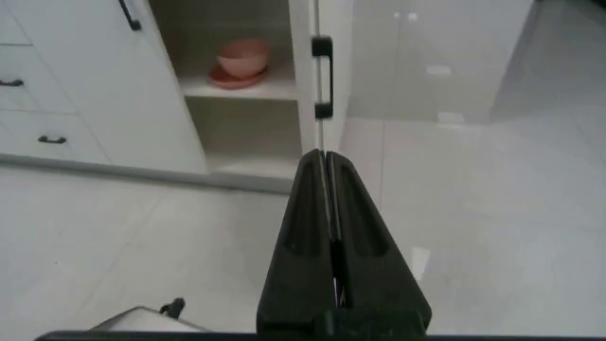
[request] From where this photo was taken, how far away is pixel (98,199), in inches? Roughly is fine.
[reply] 45
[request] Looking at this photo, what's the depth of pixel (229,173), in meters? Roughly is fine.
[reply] 1.01
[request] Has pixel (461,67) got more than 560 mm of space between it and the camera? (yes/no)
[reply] yes
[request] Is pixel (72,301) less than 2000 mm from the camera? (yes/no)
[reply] yes
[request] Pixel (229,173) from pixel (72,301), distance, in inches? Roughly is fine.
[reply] 22
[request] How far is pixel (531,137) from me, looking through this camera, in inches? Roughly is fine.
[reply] 48
